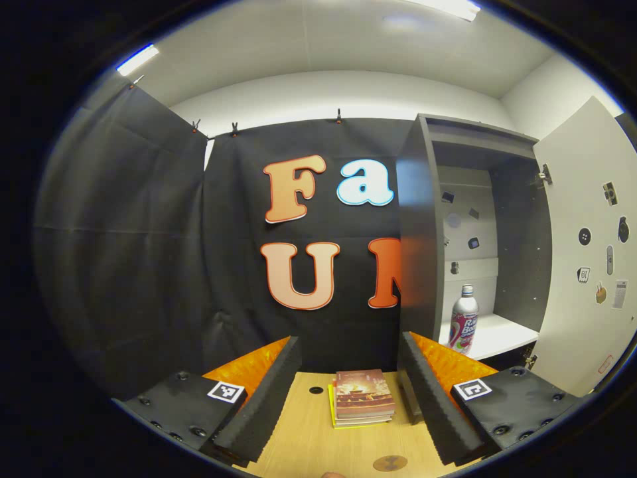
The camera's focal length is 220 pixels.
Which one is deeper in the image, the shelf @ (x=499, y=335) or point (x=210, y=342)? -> point (x=210, y=342)
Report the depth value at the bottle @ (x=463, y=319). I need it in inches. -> 14.0 inches
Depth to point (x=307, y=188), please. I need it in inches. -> 35.1 inches
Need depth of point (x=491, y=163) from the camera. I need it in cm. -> 49.3 centimetres
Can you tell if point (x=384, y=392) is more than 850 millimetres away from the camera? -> nope
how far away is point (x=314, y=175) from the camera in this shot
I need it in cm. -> 89.7 centimetres
